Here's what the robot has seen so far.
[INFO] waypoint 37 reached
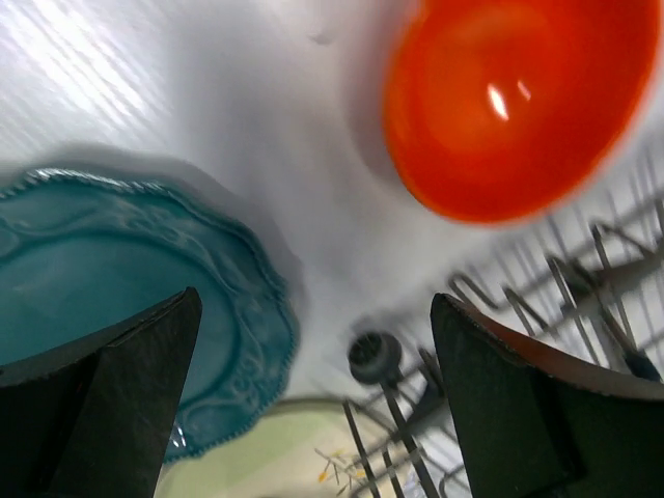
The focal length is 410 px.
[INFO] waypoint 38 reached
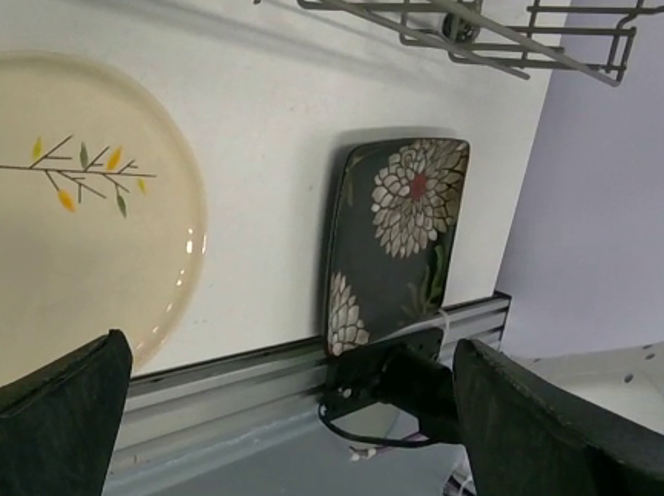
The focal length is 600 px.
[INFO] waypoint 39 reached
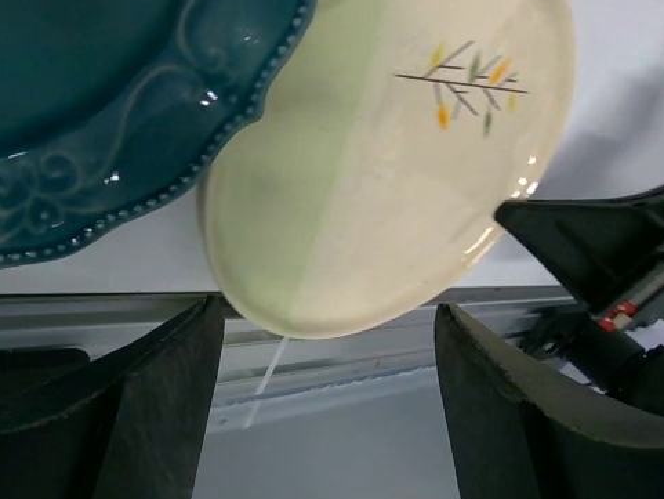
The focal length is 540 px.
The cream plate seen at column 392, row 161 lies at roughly 10 inches from the camera.
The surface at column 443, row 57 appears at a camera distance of 9 inches.
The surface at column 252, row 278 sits 10 inches from the camera.
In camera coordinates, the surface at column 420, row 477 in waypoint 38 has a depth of 32 inches.
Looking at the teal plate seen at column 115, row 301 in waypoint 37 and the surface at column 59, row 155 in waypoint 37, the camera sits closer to the surface at column 59, row 155 in waypoint 37.
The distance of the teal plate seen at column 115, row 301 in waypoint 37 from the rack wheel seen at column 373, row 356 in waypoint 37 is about 6 inches.
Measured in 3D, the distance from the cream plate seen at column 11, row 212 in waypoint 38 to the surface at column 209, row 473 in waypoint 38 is 11 inches.
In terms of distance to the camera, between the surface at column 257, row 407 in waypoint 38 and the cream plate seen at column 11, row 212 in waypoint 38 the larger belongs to the surface at column 257, row 407 in waypoint 38.
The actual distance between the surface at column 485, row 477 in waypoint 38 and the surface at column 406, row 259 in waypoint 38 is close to 19 inches.
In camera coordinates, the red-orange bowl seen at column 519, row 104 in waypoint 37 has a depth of 7 inches.
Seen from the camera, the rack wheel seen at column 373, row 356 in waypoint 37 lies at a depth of 9 inches.
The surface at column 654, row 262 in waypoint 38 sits 29 inches from the camera.
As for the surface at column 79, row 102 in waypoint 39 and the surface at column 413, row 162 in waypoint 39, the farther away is the surface at column 413, row 162 in waypoint 39.
